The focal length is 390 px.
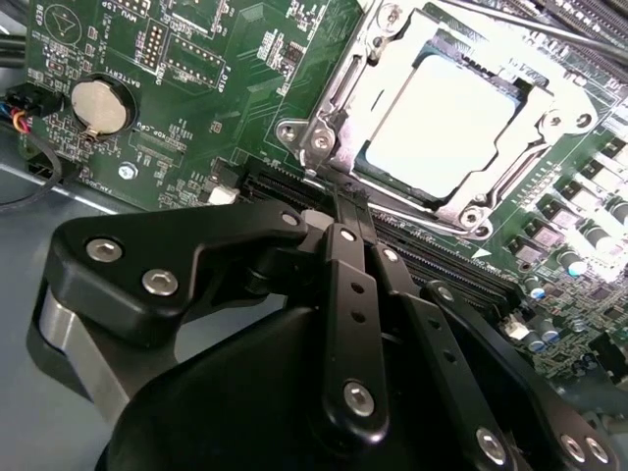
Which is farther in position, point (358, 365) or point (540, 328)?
point (540, 328)

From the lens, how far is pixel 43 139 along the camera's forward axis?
0.153 m

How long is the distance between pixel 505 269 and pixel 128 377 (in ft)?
0.554

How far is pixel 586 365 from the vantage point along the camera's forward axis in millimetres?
211

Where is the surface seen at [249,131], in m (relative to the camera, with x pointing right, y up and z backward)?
(-0.024, 0.039, -0.150)

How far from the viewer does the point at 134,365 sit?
6.7 centimetres

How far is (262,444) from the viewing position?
57 millimetres

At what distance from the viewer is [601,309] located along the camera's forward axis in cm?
19.3

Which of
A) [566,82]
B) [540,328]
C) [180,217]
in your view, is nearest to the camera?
[180,217]

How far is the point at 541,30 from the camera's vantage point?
4.91 inches

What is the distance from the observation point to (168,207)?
17.1 centimetres

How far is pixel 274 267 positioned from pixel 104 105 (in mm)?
92

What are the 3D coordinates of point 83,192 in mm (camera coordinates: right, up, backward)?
(-98, 17, -164)

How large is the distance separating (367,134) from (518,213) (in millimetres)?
77

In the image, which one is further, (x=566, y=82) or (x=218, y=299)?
(x=566, y=82)

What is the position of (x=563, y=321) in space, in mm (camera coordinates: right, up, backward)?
(130, -46, -199)

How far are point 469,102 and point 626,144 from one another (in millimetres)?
62

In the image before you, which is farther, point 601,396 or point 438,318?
point 601,396

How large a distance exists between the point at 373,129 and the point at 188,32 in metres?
0.072

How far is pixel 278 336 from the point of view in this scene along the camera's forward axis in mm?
78

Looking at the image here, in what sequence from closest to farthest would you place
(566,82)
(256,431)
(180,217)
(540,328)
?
(256,431), (180,217), (566,82), (540,328)

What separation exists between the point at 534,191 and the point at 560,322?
0.278 ft

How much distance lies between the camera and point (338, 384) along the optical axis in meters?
0.064
